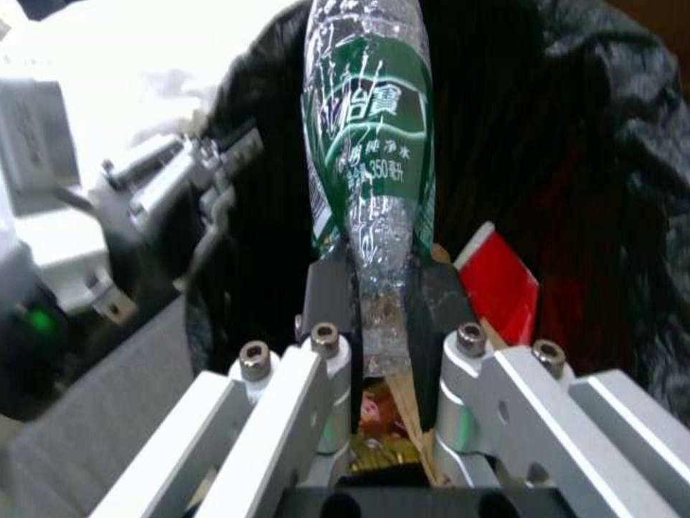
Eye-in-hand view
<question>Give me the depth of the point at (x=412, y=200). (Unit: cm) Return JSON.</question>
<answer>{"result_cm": 12.3}</answer>
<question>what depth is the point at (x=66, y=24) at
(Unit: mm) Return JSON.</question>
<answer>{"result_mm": 489}</answer>
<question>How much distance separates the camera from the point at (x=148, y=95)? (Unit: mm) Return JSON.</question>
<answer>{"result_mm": 514}</answer>
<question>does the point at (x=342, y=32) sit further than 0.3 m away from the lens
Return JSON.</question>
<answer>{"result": false}</answer>
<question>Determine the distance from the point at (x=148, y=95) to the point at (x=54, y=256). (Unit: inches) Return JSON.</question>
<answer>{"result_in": 16.7}</answer>
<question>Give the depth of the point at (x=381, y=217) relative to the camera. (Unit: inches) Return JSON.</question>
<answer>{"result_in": 4.7}</answer>
